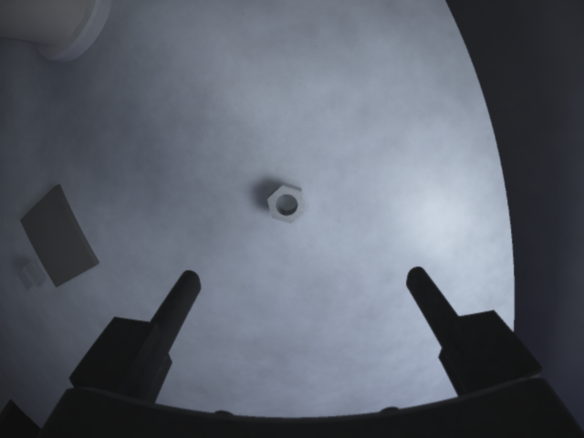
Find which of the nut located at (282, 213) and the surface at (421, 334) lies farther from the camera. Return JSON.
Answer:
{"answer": "surface at (421, 334)"}
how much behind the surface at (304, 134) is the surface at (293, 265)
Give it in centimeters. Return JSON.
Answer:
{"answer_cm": 3.4}
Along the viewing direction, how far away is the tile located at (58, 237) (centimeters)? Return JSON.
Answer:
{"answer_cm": 22.4}
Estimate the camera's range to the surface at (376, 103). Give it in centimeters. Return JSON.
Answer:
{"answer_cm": 19.5}
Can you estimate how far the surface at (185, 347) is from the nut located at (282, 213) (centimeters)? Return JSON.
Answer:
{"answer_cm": 18.8}
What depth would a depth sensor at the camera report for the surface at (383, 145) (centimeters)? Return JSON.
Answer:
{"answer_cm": 20.5}
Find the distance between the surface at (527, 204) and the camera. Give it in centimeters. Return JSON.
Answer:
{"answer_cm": 27.4}
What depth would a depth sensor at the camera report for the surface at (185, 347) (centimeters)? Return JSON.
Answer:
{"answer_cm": 27.1}
